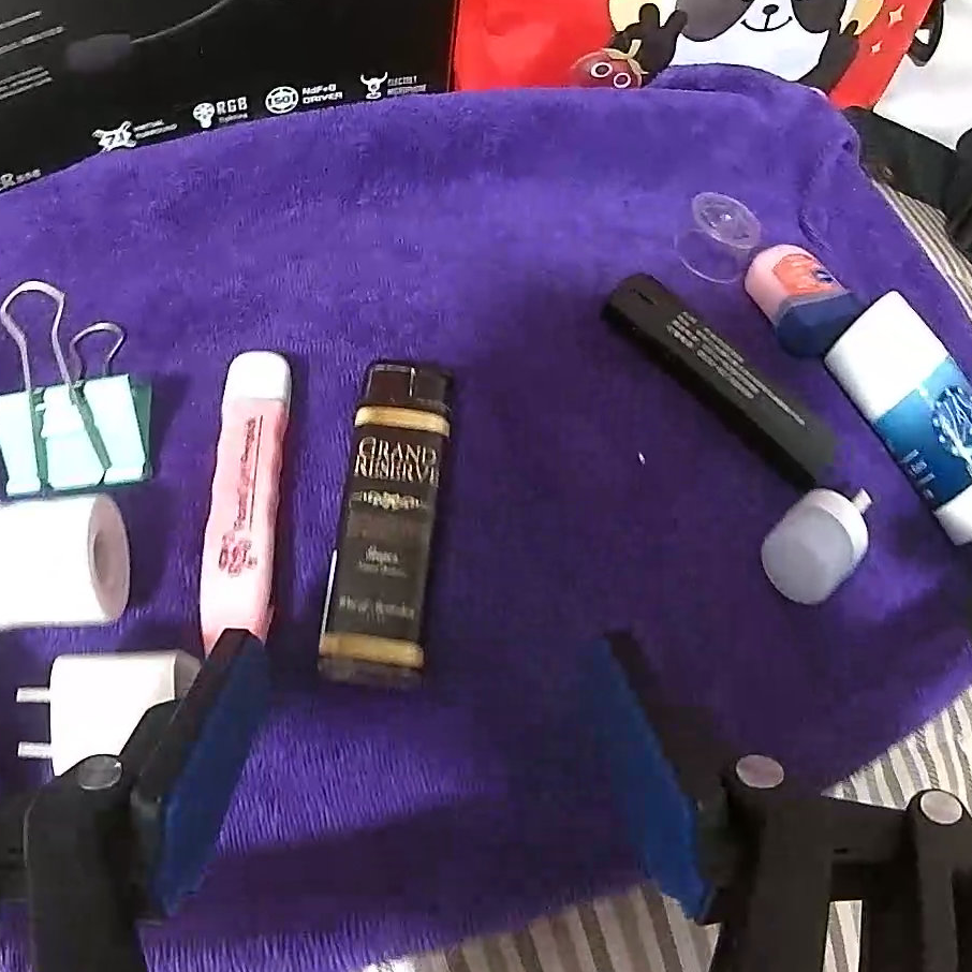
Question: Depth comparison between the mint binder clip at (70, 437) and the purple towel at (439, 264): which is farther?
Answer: the purple towel

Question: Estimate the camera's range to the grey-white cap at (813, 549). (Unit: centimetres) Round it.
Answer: roughly 14 cm

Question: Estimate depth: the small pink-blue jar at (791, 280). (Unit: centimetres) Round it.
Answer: roughly 18 cm

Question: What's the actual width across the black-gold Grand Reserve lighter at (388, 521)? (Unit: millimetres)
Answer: roughly 21 mm

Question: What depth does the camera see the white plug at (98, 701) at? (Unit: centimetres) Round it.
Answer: roughly 11 cm

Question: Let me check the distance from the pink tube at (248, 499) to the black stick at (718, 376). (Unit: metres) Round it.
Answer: roughly 0.13 m

